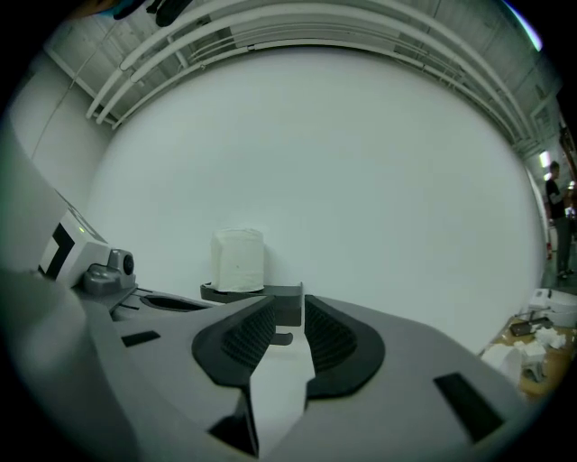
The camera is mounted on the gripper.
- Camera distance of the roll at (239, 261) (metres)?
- 0.192 metres
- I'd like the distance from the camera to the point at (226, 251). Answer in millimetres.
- 191 millimetres
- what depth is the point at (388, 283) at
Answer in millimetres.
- 248 millimetres
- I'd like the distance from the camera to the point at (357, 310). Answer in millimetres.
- 77 millimetres
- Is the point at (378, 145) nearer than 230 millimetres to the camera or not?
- nope
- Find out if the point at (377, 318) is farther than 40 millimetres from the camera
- yep
